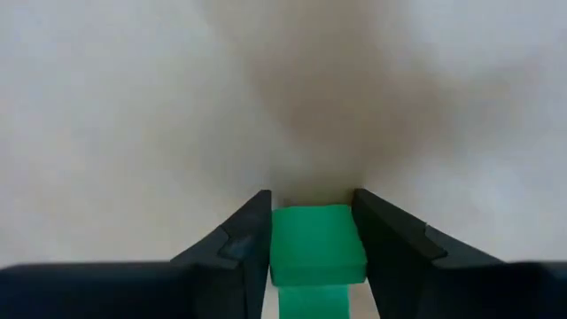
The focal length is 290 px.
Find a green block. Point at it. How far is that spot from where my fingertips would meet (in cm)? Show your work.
Where the fingertips would meet: at (309, 209), depth ~ 10.9 cm
Green block: at (317, 257), depth ~ 8.6 cm
Forward = object depth - fingertip depth = 8.6 - 10.9 = -2.3 cm
Right of the fingertips ~ 0.0 cm
Down from the fingertips ~ 1.1 cm
Total distance = sqrt(forward**2 + right**2 + down**2) = sqrt((-2.3)**2 + 0.0**2 + 1.1**2) = 2.5 cm
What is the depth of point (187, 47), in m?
0.090
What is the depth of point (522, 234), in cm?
10.4
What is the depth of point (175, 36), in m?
0.089
